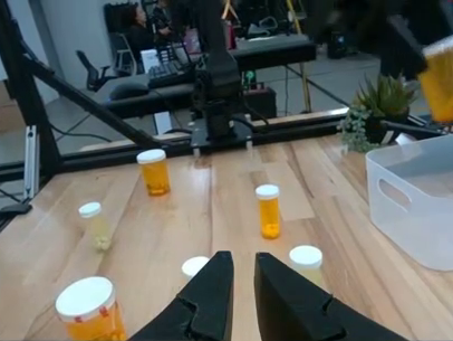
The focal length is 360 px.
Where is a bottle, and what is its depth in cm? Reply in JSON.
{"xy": [89, 211], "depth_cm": 43.5}
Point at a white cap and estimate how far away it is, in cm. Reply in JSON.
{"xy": [87, 295], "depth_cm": 28.1}
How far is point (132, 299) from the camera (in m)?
0.372
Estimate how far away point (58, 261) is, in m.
0.458
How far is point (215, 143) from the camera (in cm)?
71.7
